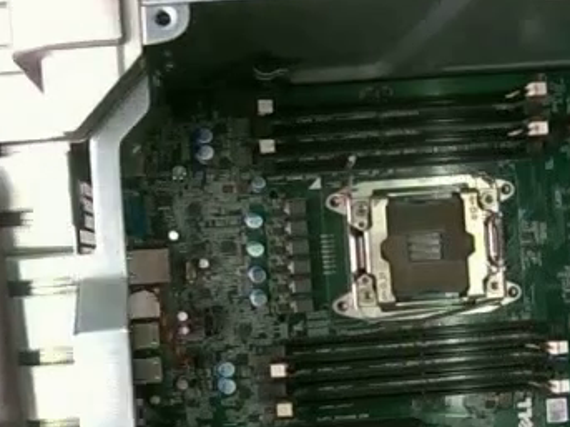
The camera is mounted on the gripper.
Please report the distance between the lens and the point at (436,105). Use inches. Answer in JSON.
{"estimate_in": 14.7}
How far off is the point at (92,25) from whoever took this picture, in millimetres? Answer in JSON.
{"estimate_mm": 202}
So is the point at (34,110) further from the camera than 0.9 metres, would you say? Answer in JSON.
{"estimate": false}
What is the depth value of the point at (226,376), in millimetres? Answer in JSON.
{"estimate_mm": 340}
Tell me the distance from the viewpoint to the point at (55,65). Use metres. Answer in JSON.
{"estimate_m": 0.203}
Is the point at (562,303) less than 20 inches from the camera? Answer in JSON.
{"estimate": true}
